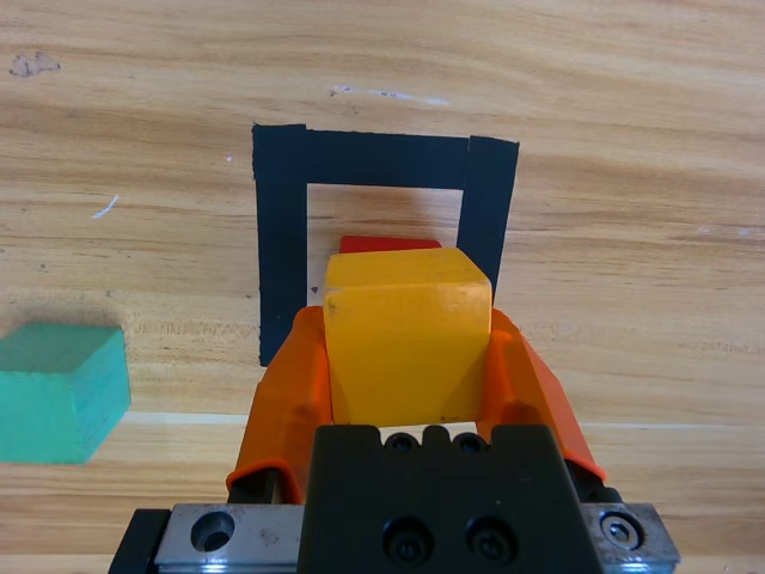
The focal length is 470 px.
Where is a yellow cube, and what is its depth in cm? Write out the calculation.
Position in the image: (408, 313)
Edge pixels: (326, 342), (489, 332)
Apparent span = √((489 - 326)² + (342 - 332)²) = 163 px
True span ≈ 4.0 cm
Distance = focal length × true span / apparent span = 470 × 4.0 / 163 = 11.5 cm
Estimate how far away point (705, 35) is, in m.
0.171
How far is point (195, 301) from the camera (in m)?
0.200
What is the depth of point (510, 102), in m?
0.177
